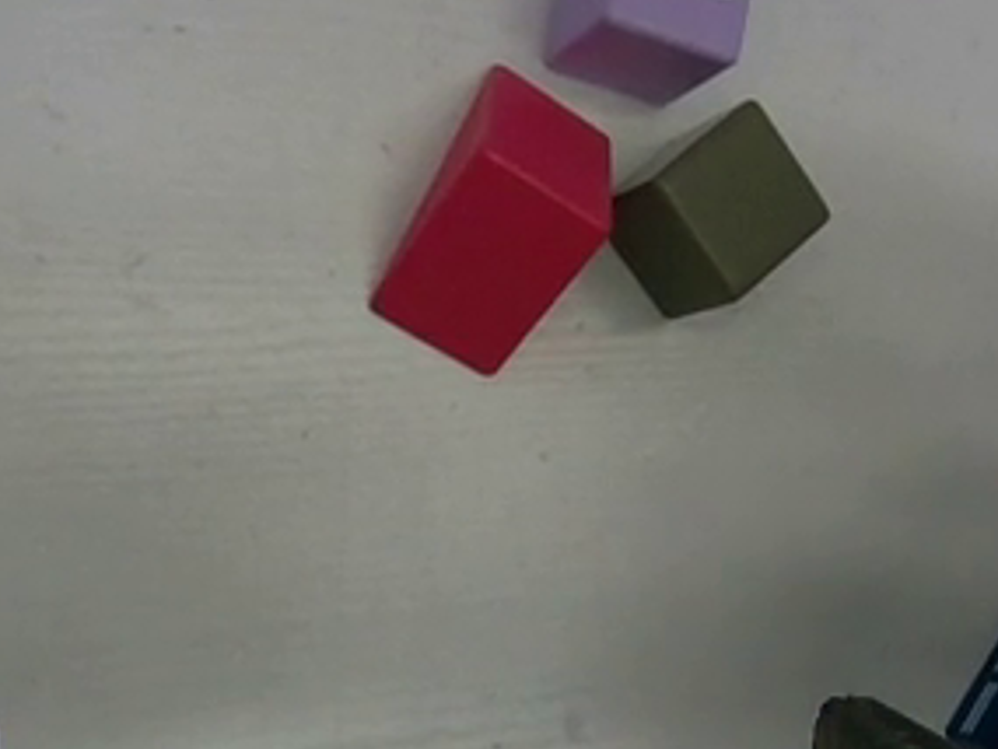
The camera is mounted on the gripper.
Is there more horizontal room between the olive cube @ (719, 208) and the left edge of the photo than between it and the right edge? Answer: yes
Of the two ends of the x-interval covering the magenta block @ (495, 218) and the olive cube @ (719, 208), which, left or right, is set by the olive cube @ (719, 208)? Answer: right
